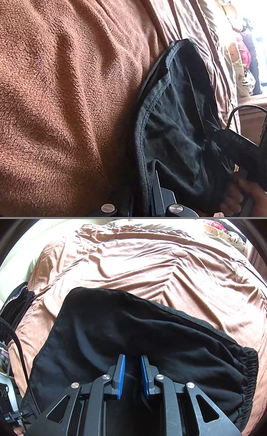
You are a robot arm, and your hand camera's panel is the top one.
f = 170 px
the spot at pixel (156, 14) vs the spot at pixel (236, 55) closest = the spot at pixel (156, 14)
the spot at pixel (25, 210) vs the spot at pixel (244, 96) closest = the spot at pixel (25, 210)
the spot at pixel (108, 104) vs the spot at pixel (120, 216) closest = the spot at pixel (120, 216)
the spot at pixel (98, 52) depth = 12.6 cm
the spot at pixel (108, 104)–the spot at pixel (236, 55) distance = 175.3 cm
